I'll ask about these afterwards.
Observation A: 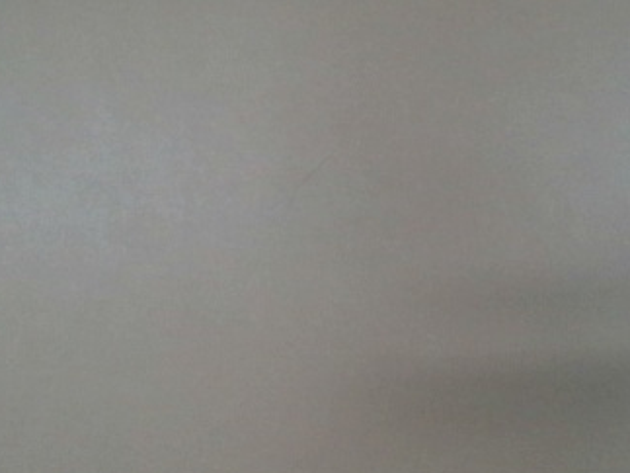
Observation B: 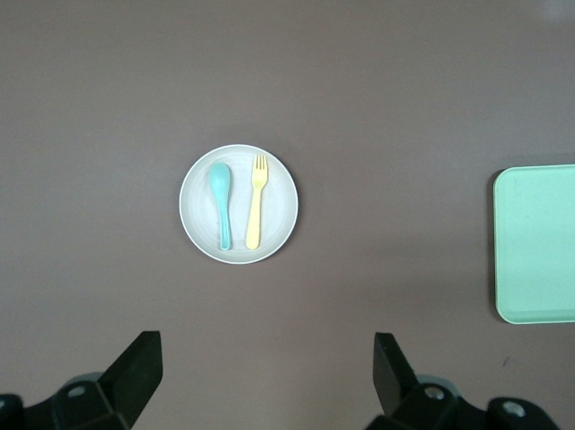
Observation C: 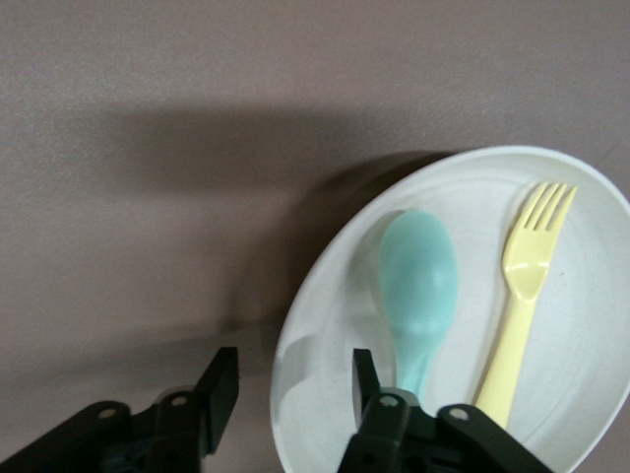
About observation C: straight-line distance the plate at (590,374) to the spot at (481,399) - 7 cm
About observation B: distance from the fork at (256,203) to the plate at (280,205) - 4 cm
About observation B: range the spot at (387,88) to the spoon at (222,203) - 33 cm
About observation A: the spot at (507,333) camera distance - 60 cm
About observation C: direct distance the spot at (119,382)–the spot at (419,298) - 13 cm
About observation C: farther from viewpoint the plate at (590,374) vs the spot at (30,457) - the plate at (590,374)
